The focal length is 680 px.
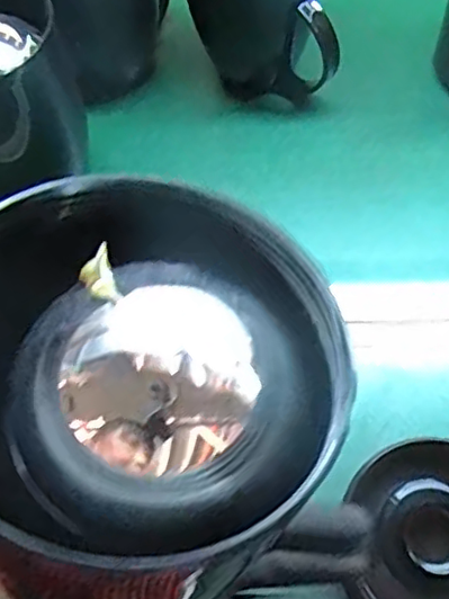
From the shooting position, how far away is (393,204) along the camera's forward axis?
2.021ft

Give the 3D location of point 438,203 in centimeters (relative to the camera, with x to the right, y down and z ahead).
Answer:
(19.7, -8.9, 61.8)

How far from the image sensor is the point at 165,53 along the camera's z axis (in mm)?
733

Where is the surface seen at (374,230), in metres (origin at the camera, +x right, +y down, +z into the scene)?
(0.135, -0.063, 0.609)

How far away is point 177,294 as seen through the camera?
0.23 meters

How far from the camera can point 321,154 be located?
0.65 metres

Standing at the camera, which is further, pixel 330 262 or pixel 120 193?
pixel 330 262

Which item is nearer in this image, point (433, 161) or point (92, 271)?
point (92, 271)

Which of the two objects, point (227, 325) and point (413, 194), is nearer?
point (227, 325)

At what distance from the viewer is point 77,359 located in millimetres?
225

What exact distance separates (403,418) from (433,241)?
0.560 feet

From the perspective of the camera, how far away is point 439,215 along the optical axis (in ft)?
2.01

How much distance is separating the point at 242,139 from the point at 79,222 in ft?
1.51

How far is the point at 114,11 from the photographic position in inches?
24.61

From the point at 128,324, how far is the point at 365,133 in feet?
1.59

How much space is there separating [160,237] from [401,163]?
1.474 feet

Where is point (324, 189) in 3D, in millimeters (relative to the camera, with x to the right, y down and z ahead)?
(94, -104, 633)

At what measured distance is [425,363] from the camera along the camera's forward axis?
54.9 cm

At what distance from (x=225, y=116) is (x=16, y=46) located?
22.4 centimetres

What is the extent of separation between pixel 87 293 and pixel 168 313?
2.7 centimetres

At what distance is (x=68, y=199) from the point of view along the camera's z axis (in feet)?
0.76
